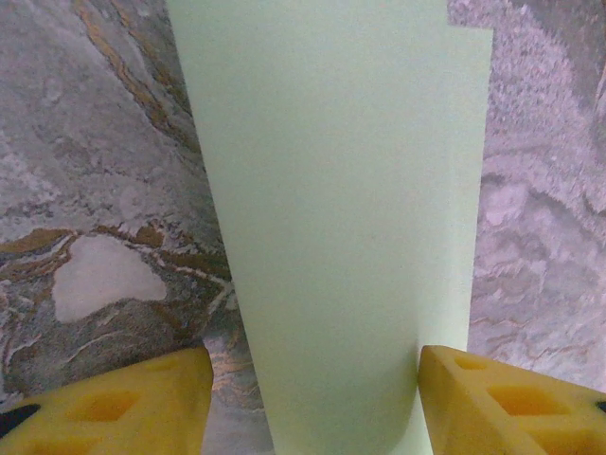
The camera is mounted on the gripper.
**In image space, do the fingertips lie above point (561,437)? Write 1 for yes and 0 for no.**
1

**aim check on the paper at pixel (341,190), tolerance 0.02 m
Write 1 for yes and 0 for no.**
0

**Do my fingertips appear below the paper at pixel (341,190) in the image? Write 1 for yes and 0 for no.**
1

